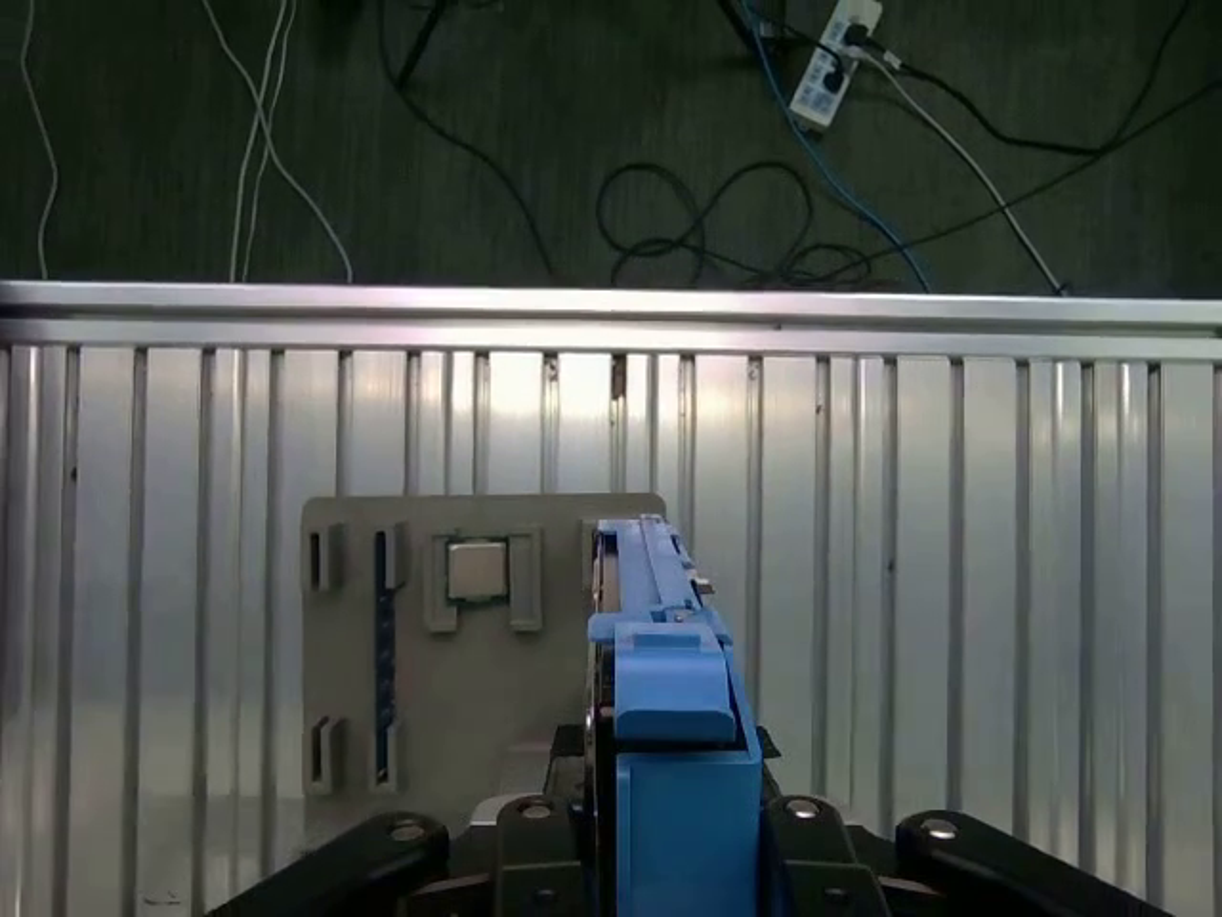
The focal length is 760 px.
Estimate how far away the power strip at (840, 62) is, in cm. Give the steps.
Physical size ≈ 7.8 cm
Opposite edges: (814, 50), (855, 69)
Size in pixels = √((855 − 814)² + (69 − 50)²) = 45 px
Depth = focal length × physical size ÷ size in pixels = 760 × 7.8 ÷ 45 = 131.7 cm
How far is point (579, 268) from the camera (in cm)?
129.6
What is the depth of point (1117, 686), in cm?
44.3
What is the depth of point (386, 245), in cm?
129.3
